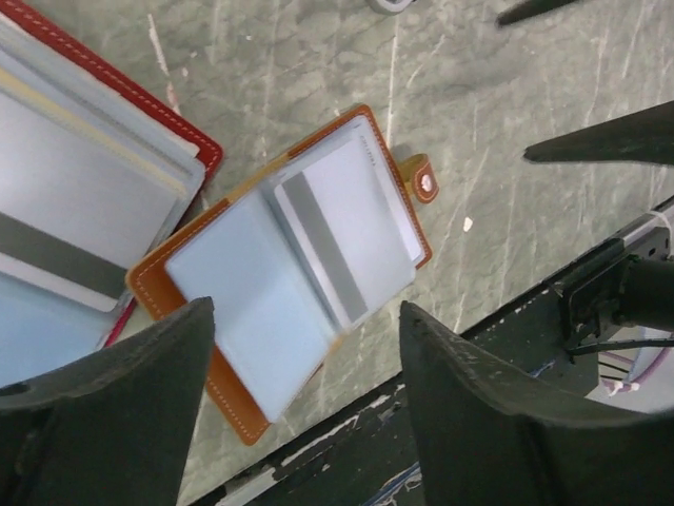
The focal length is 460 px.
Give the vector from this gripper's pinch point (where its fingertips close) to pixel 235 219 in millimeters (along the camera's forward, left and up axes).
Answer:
(51, 35, 33)

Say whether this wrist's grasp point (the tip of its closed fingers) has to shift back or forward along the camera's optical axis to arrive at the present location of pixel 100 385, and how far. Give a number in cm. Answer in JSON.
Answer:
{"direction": "back", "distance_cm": 7.1}

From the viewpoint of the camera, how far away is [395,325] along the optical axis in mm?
284

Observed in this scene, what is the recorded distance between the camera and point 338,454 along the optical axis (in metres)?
0.267

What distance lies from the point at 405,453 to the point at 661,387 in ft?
1.365

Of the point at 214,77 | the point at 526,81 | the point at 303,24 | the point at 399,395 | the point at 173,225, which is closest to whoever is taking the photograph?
the point at 173,225

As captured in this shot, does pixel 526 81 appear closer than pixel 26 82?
No

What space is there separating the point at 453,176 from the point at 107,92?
21.0 centimetres

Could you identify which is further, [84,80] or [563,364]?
[563,364]

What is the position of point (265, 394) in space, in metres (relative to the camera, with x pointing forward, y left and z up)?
(0.208, 0.033, -0.065)

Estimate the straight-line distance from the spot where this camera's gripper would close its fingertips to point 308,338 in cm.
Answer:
8.6

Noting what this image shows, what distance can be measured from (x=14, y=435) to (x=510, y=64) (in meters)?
0.351

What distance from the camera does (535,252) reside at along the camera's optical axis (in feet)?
1.195

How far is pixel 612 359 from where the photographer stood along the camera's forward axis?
454 millimetres

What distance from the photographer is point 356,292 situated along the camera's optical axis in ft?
0.808

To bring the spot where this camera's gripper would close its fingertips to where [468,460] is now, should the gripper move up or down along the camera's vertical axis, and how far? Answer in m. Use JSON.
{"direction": "down", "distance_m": 0.018}

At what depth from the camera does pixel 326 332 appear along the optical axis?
0.794 ft

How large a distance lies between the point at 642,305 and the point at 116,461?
1.470 ft

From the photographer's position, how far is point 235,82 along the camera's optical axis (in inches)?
8.28

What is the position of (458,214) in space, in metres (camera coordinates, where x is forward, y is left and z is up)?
(0.308, -0.081, 0.026)

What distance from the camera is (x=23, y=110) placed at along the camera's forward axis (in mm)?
150

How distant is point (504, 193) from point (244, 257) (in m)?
0.215

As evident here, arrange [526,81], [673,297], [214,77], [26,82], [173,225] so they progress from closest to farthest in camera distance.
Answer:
1. [26,82]
2. [173,225]
3. [214,77]
4. [526,81]
5. [673,297]

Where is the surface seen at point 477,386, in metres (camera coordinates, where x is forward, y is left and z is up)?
(0.081, -0.025, -0.024)

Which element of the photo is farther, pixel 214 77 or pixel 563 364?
pixel 563 364

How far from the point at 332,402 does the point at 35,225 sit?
176 mm

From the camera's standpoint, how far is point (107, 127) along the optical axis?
167 millimetres
